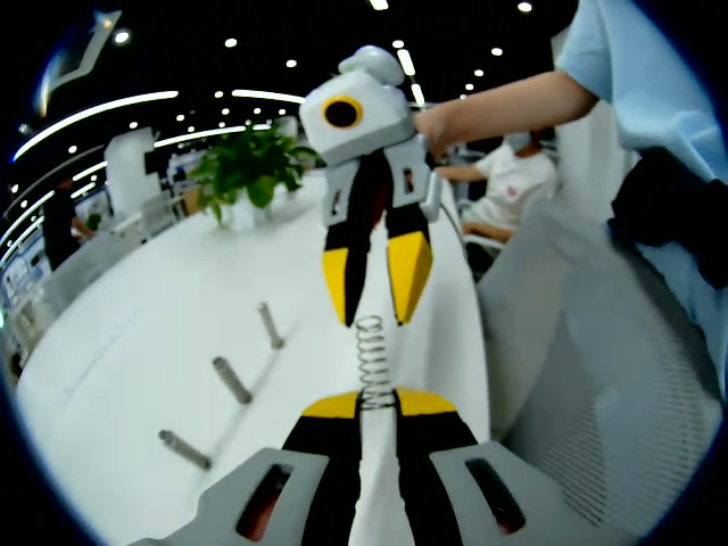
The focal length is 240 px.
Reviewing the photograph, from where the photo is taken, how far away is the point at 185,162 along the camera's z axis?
363.8 centimetres

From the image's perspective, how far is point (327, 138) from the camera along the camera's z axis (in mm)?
153

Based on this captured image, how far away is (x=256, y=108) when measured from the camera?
413.0 cm

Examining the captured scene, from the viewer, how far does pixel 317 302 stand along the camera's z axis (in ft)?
1.041

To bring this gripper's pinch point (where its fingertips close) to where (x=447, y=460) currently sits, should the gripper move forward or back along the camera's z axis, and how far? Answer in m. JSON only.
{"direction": "back", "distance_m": 0.065}

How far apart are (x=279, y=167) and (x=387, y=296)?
465 mm

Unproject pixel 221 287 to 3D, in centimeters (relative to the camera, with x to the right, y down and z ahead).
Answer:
(-26.0, 1.5, 36.2)

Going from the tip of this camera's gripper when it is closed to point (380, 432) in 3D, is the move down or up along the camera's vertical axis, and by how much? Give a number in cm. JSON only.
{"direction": "down", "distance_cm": 6.5}

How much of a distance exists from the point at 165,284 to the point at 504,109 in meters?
0.658

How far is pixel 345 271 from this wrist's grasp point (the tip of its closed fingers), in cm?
7.2

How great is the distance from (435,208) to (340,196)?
0.070 metres

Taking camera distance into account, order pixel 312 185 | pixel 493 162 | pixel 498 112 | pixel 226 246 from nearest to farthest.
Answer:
pixel 498 112 < pixel 226 246 < pixel 493 162 < pixel 312 185

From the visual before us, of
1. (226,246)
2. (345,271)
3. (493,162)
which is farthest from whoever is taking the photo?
(493,162)

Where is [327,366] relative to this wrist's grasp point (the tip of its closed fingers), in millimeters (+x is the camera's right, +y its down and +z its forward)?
(-47, 29, 112)

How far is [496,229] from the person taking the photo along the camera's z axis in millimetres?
842

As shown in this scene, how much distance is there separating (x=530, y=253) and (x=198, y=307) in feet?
1.562

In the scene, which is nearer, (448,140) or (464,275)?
(448,140)

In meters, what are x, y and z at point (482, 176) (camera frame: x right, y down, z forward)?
(0.547, -0.498, 1.017)

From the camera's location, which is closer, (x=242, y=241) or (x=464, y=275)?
(x=464, y=275)

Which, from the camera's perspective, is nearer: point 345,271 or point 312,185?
point 345,271

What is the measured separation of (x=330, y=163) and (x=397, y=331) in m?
0.186

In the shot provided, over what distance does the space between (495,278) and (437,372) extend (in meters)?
0.160

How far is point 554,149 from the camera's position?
4.660ft

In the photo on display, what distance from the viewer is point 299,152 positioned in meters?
0.566

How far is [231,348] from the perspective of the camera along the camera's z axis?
0.246m

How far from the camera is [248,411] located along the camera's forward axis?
17.9 centimetres

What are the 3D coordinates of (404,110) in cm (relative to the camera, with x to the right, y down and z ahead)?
(2.3, -11.5, 13.5)
